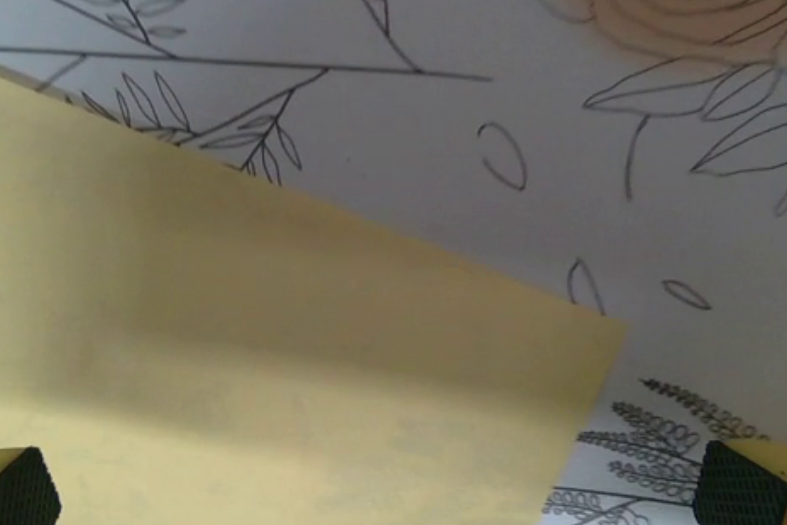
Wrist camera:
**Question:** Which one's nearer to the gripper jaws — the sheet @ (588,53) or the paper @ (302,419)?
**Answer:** paper

